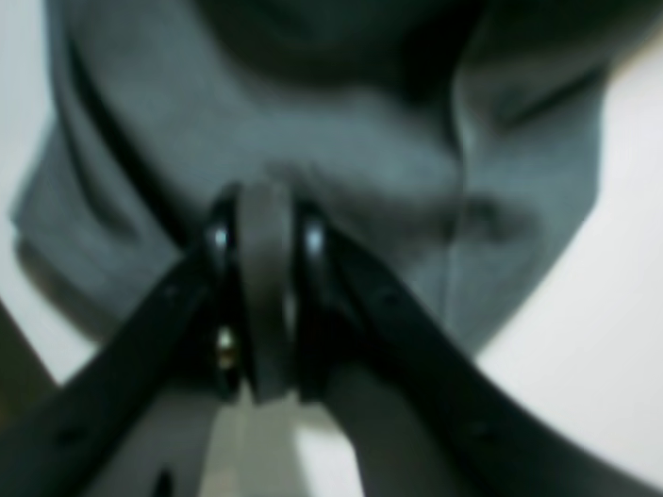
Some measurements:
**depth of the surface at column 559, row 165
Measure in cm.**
14.0

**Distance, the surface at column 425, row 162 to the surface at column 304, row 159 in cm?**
3.1

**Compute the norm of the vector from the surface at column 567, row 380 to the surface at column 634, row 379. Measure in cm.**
1.6

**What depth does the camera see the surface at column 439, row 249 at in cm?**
13.1

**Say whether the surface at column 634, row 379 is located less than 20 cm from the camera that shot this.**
yes

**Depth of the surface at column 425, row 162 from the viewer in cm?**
13.5

